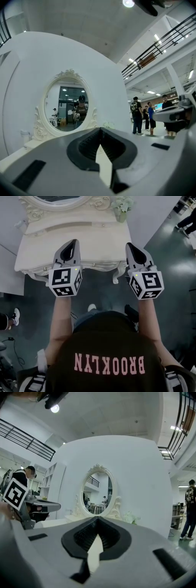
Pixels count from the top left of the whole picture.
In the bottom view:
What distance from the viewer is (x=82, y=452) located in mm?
1101

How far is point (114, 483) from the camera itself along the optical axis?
617 millimetres

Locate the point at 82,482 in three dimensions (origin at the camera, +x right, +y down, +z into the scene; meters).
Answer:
(-0.241, -0.113, 0.848)

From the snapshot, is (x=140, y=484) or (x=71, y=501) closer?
(x=140, y=484)

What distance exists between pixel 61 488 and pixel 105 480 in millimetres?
1021

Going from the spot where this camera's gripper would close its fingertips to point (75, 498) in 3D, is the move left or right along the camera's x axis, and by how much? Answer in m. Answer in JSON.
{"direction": "left", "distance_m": 0.334}

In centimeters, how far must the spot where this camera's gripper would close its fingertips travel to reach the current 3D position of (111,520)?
3.5

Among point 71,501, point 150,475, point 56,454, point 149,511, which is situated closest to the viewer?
point 149,511

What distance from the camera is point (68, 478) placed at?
1117 millimetres

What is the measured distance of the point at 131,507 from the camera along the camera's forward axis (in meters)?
0.51

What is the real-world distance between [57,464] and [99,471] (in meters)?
1.09

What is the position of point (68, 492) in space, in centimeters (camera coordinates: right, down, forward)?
(-56.1, 4.9, 101.8)

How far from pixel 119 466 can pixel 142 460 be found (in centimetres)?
29.5

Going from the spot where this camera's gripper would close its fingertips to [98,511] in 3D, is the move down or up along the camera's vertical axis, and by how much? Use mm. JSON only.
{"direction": "down", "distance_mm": 209}

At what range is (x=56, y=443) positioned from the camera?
289.8 cm

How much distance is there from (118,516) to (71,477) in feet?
3.44

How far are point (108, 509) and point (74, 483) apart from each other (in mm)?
748

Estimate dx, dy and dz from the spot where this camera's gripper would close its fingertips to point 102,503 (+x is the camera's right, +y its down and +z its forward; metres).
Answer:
(0.055, 0.119, 0.575)

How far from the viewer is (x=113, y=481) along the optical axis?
2.053 ft

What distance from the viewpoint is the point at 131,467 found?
58.8 centimetres

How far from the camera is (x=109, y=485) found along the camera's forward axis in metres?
0.69

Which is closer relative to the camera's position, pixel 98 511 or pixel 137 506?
pixel 137 506

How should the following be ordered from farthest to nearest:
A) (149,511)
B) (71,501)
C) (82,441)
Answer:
(82,441)
(71,501)
(149,511)

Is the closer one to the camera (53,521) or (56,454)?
(53,521)

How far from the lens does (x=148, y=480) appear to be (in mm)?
485

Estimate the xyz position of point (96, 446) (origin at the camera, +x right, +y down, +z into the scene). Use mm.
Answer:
(-34, -858, 959)

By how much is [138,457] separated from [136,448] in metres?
0.18
